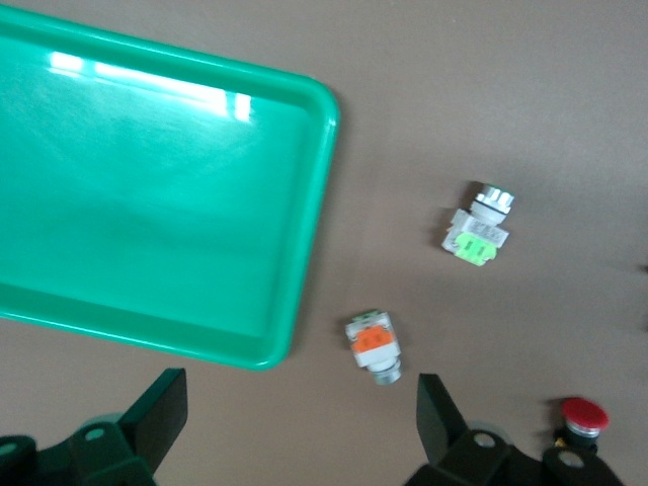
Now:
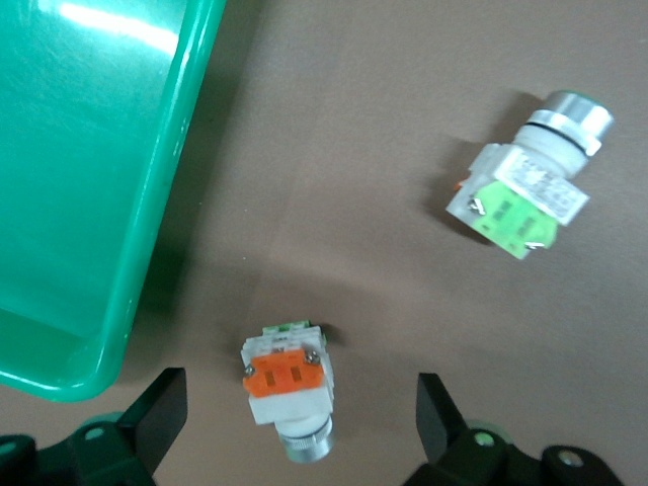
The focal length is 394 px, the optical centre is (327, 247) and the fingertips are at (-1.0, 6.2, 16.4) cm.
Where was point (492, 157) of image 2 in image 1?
[461, 219]
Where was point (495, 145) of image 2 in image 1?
[462, 211]
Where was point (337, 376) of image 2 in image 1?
[398, 336]
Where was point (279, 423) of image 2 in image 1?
[371, 365]
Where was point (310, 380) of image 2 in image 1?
[385, 340]
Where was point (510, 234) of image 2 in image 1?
[474, 255]
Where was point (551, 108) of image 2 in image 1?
[484, 193]
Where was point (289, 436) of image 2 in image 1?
[376, 371]
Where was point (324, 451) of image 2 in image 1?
[396, 377]
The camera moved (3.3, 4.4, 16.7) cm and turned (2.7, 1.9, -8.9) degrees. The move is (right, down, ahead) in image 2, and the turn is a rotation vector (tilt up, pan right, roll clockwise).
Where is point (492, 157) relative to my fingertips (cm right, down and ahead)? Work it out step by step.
Match in image 1: (461, 219)
Lens distortion: small
With the camera's turn undone = (461, 219) rotated by (-2.7, -1.9, 8.9) degrees = (448, 258)
Parallax in y = 258 - 157 = 101 px
Pixels from centre = 258 - 247 = 11 px
Depth = (focal length · move down - pixels from centre · move ahead) / parallax = (394 · 4.4 - 11 · 16.7) / 101 = (1733.6 - 183.7) / 101 = 1549.9 / 101 = 15.3 cm
Right of the camera = (x - centre x) · depth / focal length = (492 - 327) · 15.3 / 394 = 6.4 cm
Down from the camera = (y - centre y) · depth / focal length = (157 - 247) · 15.3 / 394 = -3.5 cm
From the fingertips = (right, down, depth) - fingertips = (6.4, -3.5, 15.3) - (-1.0, 6.2, 16.4) = (7.4, -9.7, -1.1) cm
Between the fingers? no
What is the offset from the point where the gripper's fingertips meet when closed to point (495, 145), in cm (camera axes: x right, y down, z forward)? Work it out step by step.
Match in image 1: (462, 211)
Lens distortion: small
With the camera's turn undone = (462, 211) rotated by (-2.7, -1.9, 8.9) degrees = (450, 250)
Parallax in y = 250 - 145 = 105 px
Pixels from centre = 250 - 247 = 3 px
Depth = (focal length · move down - pixels from centre · move ahead) / parallax = (394 · 4.4 - 3 · 16.7) / 105 = (1733.6 - 50.1) / 105 = 1683.5 / 105 = 16.0 cm
Right of the camera = (x - centre x) · depth / focal length = (495 - 327) · 16.0 / 394 = 6.8 cm
Down from the camera = (y - centre y) · depth / focal length = (145 - 247) · 16.0 / 394 = -4.1 cm
From the fingertips = (right, down, depth) - fingertips = (6.8, -4.1, 16.0) - (-1.0, 6.2, 16.4) = (7.8, -10.3, -0.4) cm
Between the fingers? no
